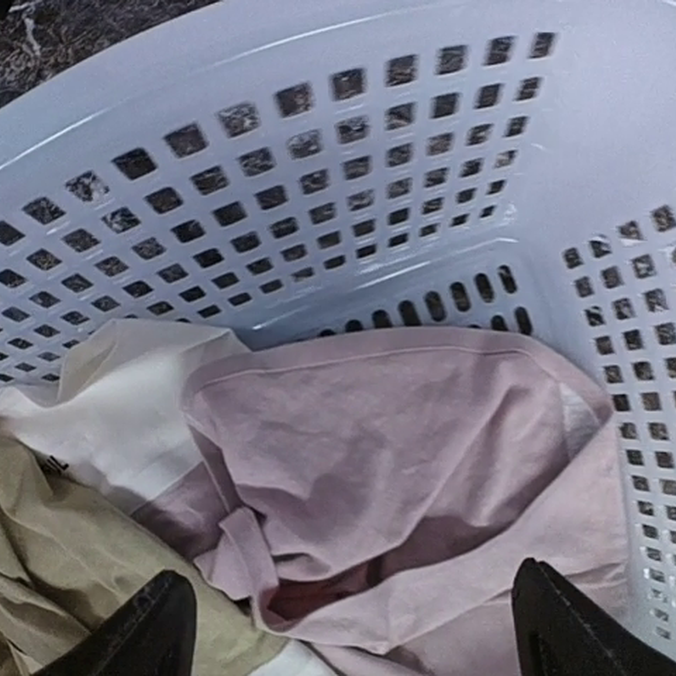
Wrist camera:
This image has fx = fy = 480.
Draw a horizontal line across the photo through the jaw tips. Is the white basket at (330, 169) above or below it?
above
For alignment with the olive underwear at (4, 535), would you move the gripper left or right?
left
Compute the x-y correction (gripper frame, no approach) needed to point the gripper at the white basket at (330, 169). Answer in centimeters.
0.6 to the left, 8.0 up
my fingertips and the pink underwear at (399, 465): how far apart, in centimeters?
6.0
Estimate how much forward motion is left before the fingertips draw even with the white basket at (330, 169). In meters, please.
0.047
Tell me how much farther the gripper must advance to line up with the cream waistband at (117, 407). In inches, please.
2.3
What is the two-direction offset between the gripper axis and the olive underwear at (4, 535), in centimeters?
12.6 to the left, 3.3 down
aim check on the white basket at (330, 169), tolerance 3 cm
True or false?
false
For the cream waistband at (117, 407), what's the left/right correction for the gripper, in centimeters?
7.6 to the left
